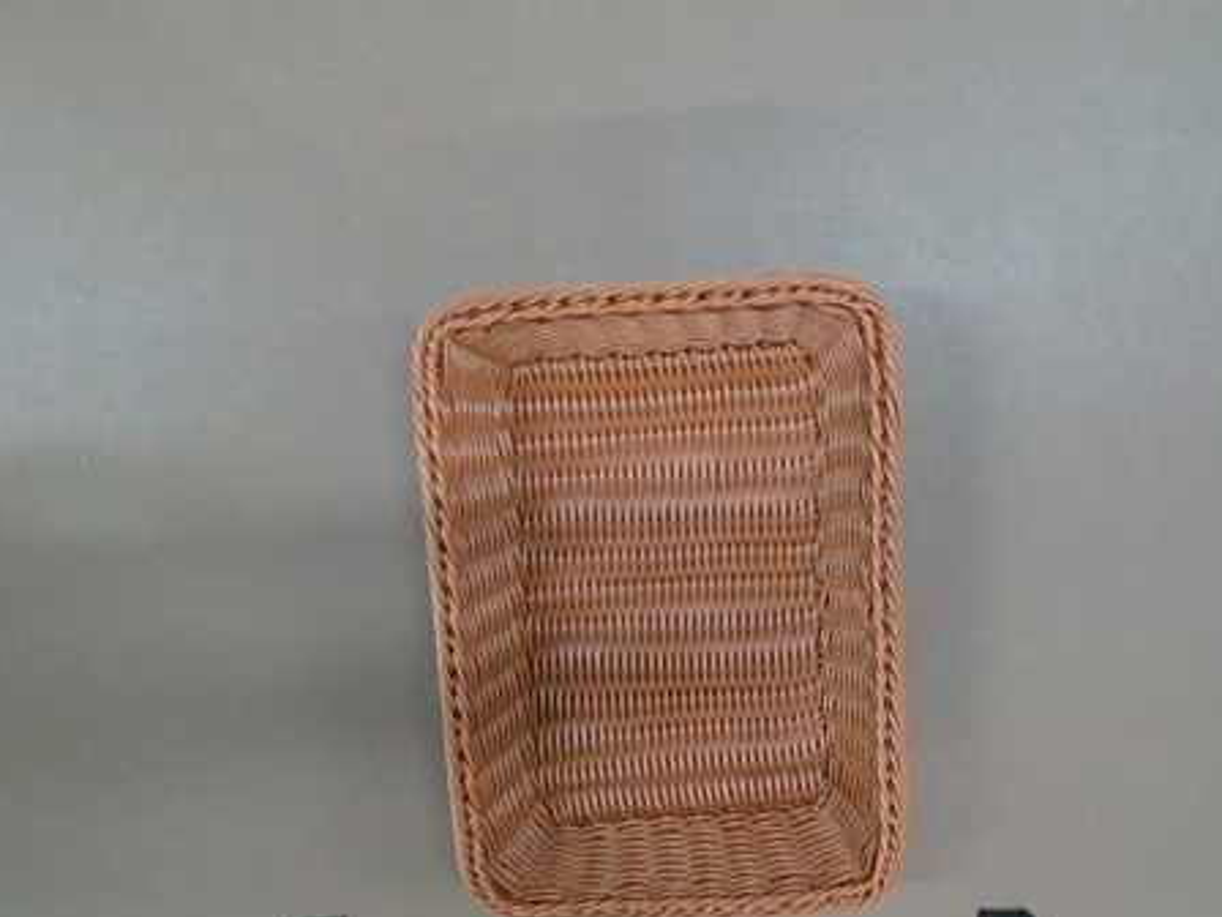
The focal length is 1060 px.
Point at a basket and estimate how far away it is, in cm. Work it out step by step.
Pixel: (661, 462)
Edges: (650, 286), (685, 915)
Size in pixels = √((685 - 650)² + (915 - 286)²) = 630 px
Real size ≈ 34.0 cm
Distance from the camera = focal length × real size / size in pixels = 1060 × 34.0 / 630 = 57.2 cm
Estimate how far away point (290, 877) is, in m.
0.649
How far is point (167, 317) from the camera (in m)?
0.595
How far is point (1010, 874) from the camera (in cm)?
63.8
